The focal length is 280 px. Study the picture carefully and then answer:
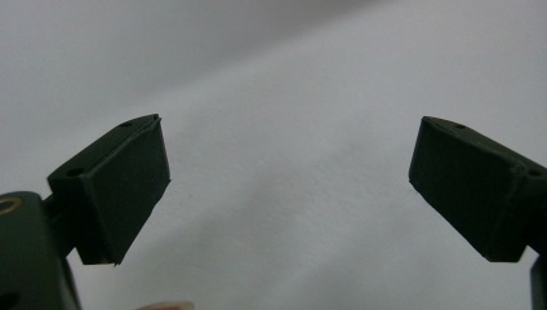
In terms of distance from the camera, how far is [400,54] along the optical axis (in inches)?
7.00

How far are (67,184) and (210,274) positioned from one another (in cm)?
8.2

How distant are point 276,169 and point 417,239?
0.247ft

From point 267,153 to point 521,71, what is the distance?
167 millimetres

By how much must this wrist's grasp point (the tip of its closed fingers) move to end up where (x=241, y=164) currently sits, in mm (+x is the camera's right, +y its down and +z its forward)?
(-21, 10, 40)

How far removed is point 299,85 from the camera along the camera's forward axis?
16.8 centimetres

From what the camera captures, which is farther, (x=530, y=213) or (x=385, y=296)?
(x=385, y=296)

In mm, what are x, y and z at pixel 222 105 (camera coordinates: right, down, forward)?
(-30, -29, 162)

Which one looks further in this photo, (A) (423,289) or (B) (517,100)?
(B) (517,100)

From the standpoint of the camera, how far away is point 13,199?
0.064m

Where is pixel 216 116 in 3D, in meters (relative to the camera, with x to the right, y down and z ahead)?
(-0.033, -0.022, 0.160)

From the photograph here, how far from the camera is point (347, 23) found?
0.189m

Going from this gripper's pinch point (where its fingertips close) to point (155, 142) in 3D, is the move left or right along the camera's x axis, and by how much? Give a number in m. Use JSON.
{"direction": "left", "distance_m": 0.042}

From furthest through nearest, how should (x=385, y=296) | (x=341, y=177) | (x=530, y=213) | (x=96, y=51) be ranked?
(x=96, y=51), (x=341, y=177), (x=385, y=296), (x=530, y=213)

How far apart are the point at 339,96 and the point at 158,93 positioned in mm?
108

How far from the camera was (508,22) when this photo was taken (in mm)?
189

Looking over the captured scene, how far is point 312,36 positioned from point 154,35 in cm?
10.5

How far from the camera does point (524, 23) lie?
18.8 centimetres

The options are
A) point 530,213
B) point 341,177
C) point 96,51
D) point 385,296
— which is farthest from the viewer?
point 96,51

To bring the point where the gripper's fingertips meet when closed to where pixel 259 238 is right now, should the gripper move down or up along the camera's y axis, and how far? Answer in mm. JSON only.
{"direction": "down", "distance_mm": 44}

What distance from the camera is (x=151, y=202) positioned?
0.284ft

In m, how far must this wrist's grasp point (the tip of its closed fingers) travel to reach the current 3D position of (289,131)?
0.049

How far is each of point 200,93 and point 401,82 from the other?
121mm

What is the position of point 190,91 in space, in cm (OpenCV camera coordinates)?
(-5.0, -3.8, 16.7)

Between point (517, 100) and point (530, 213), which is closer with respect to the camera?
point (530, 213)

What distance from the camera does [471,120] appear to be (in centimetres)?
15.9

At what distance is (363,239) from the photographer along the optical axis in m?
0.132
